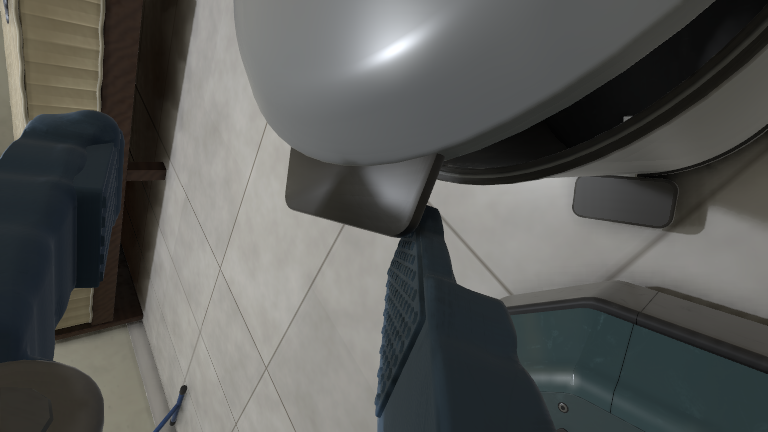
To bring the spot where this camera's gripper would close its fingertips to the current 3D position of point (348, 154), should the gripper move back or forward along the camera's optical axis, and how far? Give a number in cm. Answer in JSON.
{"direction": "back", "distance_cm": 1.8}

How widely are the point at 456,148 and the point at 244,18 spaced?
0.392 ft

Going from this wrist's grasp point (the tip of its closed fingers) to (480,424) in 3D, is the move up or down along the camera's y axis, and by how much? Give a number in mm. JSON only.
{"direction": "down", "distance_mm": 22}

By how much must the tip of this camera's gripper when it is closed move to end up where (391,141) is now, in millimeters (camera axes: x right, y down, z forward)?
(-4, -30, -33)

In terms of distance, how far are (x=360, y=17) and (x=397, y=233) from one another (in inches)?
2.41

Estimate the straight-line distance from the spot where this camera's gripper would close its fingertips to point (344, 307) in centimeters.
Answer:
72.2

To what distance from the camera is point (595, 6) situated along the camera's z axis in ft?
0.246

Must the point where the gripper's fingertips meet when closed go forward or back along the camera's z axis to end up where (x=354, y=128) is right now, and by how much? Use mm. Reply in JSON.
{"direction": "back", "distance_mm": 27}

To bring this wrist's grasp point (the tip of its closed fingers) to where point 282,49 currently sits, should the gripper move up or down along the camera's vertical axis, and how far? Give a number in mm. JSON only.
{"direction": "up", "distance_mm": 67}

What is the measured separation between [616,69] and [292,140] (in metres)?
0.111

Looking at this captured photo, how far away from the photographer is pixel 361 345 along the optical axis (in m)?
0.803

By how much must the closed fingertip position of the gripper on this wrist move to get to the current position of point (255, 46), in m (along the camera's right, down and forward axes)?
(-0.057, -0.076, 0.007)

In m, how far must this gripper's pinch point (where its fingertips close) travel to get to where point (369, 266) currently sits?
0.626

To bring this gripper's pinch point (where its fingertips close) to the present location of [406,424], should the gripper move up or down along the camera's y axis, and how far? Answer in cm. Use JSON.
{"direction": "down", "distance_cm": 2.9}

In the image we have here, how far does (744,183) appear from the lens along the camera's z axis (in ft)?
1.193

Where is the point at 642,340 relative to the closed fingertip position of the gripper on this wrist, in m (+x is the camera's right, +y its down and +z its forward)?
(0.199, 0.090, 0.154)

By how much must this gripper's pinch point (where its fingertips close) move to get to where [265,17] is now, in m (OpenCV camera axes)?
(-0.050, -0.083, -0.002)

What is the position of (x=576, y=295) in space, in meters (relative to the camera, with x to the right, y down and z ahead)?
(0.191, 0.079, 0.376)

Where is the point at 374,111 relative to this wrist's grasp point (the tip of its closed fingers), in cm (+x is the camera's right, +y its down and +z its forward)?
(-0.8, -3.8, -3.6)

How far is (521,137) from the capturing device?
38.0cm
